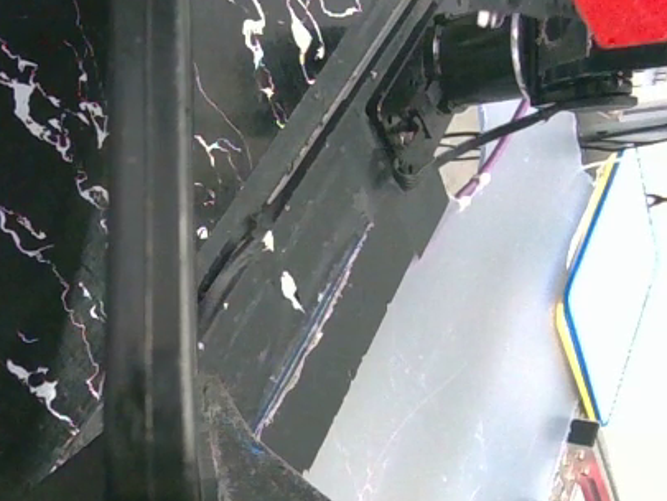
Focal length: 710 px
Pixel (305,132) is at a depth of 41.0 cm.
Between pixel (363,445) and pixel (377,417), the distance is 2.4 cm.
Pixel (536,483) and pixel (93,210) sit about 59.6 cm from each other.
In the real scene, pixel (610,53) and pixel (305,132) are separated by 17.8 cm, point to point.
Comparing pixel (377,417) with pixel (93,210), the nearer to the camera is pixel (93,210).
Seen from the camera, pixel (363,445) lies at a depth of 45.7 cm.
